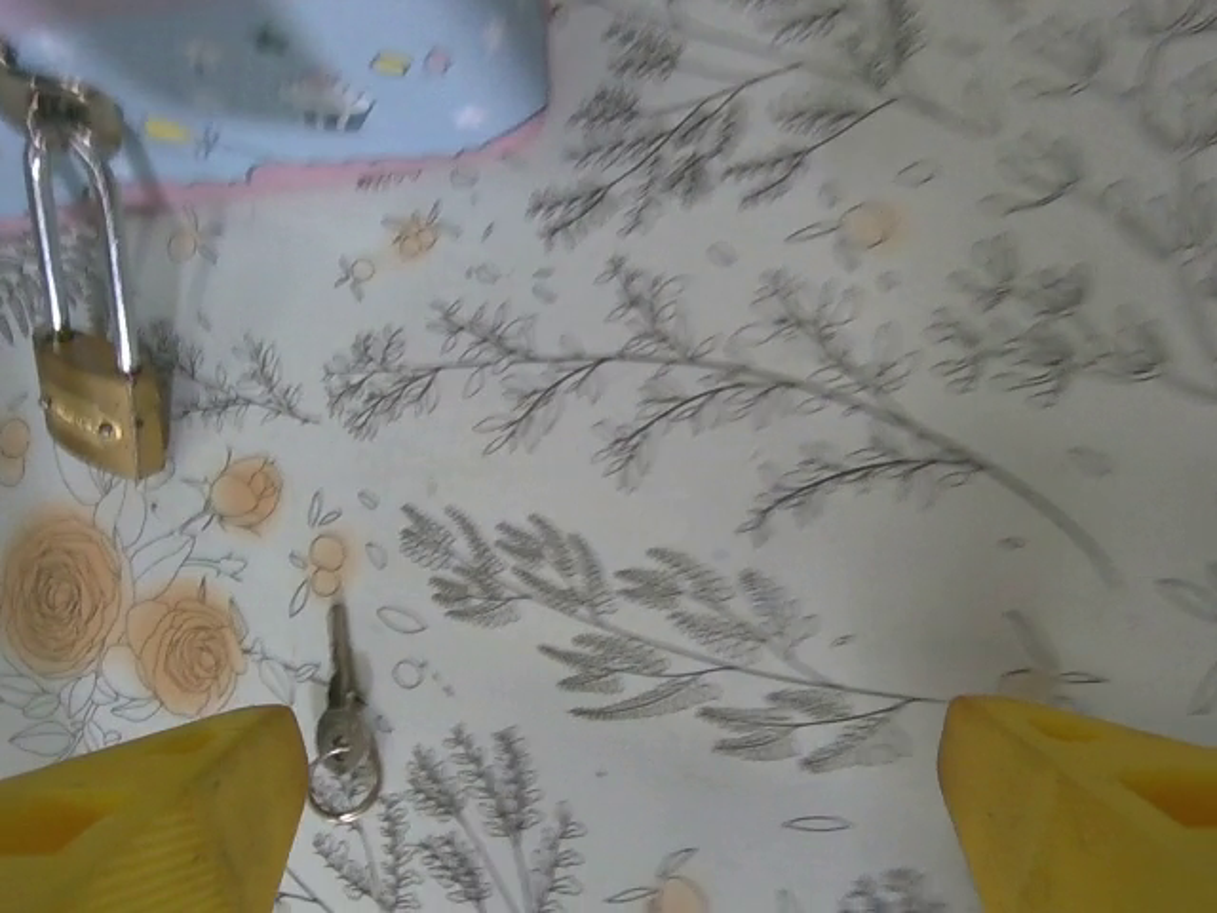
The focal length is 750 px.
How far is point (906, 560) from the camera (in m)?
0.135
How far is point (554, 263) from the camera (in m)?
0.158
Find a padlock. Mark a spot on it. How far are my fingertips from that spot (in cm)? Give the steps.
Where the fingertips would meet: pixel (623, 738), depth ≈ 9.3 cm
Padlock: pixel (103, 400), depth ≈ 15.9 cm
Ahead = object depth - fingertip depth = 15.9 - 9.3 = 6.6 cm
Right of the fingertips ≈ -11.2 cm
Down from the fingertips ≈ -4.8 cm
Distance = √(ahead² + right² + down²) = √(6.6² + (-11.2)² + (-4.8)²) = 13.9 cm
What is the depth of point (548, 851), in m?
0.144
